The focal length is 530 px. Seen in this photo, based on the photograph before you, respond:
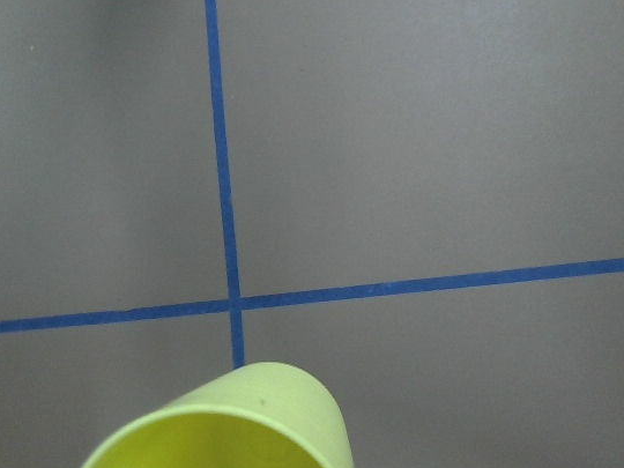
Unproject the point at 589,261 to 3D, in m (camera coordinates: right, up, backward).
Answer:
(0.204, -0.020, -0.393)

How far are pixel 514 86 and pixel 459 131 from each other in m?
0.055

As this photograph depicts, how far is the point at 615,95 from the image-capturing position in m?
0.402

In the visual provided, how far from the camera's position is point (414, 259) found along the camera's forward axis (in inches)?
16.17

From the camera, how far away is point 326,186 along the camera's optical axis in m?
0.425

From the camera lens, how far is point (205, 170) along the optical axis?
1.439 feet

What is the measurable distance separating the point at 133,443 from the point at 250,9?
1.252 feet

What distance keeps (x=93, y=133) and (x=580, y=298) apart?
0.412 m

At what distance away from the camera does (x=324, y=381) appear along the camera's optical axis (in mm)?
411

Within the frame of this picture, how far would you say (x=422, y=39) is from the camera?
426 millimetres

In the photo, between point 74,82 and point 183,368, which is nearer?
point 183,368

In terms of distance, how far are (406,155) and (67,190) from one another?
28.6 cm

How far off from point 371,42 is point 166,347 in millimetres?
297

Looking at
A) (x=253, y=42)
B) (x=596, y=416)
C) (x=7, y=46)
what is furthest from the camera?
(x=7, y=46)

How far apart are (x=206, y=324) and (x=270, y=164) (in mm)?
138

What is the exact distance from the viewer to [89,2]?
18.38 inches

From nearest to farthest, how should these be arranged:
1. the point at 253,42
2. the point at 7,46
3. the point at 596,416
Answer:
the point at 596,416 < the point at 253,42 < the point at 7,46

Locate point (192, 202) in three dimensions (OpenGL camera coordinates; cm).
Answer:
(-9.8, 2.6, -43.7)

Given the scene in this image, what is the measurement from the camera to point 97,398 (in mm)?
432

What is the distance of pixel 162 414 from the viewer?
153 mm

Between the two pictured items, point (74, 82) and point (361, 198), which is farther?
point (74, 82)

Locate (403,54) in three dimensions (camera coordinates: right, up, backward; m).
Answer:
(0.074, 0.145, -0.427)
